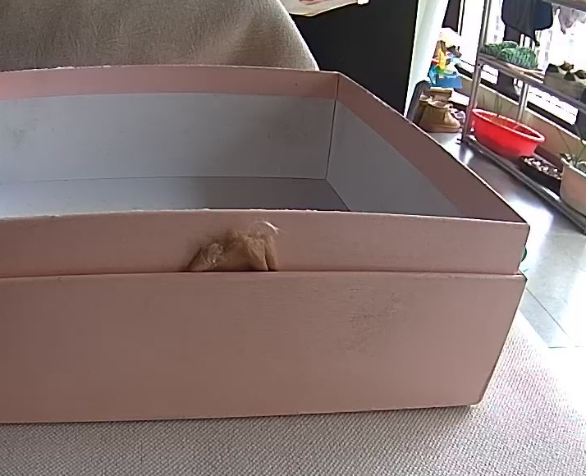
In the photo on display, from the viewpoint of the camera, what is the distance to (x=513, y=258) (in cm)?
17.8

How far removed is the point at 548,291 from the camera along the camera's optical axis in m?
1.560

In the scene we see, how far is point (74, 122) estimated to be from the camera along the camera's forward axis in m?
0.317

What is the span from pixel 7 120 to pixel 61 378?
0.200m

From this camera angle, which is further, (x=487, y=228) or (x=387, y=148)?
(x=387, y=148)

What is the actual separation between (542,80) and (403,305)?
2376 mm

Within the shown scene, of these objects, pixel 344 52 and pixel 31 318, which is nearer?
pixel 31 318

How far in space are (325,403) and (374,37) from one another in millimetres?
938

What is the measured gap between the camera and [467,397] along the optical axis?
20.0 cm

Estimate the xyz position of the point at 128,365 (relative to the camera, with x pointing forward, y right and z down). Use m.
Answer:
(0.164, -0.046, 0.035)

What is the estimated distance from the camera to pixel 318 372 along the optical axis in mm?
178

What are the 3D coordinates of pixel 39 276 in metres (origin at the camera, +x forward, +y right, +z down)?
(0.148, -0.065, 0.009)

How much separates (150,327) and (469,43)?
359.1cm

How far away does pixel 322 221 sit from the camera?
6.27 inches

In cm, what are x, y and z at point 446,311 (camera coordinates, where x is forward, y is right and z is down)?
(17.8, 4.6, 2.0)

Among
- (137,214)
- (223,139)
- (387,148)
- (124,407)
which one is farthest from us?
(223,139)

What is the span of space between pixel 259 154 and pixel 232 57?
3.36 inches

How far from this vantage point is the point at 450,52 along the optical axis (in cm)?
340.0

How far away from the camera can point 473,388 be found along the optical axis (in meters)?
0.198

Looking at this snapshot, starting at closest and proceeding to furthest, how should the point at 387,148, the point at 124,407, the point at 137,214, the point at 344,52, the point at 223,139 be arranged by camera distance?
the point at 137,214 → the point at 124,407 → the point at 387,148 → the point at 223,139 → the point at 344,52

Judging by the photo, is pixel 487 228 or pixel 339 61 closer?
pixel 487 228

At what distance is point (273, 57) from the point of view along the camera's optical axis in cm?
39.6

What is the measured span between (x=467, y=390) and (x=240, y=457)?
8.1 centimetres
